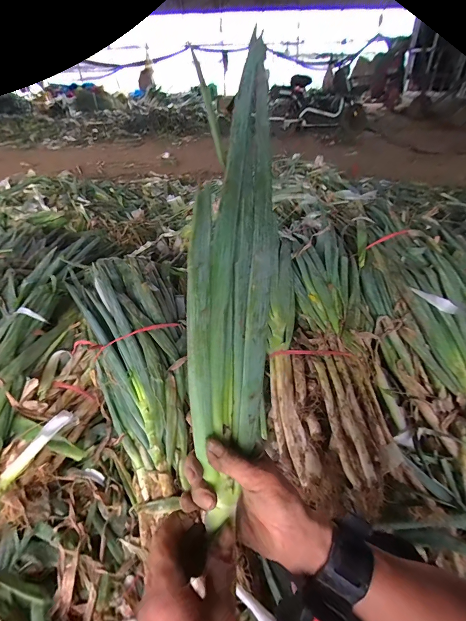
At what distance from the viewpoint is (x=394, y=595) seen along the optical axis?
244mm

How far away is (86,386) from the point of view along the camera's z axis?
0.88m

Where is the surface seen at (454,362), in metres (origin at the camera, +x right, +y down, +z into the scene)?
(0.584, 0.138, 0.811)

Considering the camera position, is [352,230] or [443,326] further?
[352,230]

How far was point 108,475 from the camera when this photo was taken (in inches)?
30.29

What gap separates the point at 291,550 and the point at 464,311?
879 mm

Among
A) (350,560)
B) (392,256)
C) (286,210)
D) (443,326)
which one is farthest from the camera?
(286,210)

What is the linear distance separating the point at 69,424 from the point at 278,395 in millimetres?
511

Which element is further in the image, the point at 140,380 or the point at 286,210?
the point at 286,210

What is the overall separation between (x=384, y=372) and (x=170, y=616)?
31.66 inches

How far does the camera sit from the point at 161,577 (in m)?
0.22

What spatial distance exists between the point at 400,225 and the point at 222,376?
3.273 ft

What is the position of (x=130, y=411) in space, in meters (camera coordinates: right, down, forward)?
(-0.246, 0.242, 0.737)

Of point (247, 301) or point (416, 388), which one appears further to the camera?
point (416, 388)

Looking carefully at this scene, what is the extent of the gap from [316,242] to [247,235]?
2.337 feet

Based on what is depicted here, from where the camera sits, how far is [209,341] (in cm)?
27.7

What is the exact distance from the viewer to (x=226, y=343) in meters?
0.30

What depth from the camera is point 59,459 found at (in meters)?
0.76

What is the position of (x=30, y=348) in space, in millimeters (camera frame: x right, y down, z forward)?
(-571, 106, 868)

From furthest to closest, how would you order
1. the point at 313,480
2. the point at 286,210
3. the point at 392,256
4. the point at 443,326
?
the point at 286,210, the point at 392,256, the point at 443,326, the point at 313,480

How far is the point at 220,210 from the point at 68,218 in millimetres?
1677

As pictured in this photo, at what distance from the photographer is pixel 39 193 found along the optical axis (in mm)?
1750

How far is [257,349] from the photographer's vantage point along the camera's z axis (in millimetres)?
304
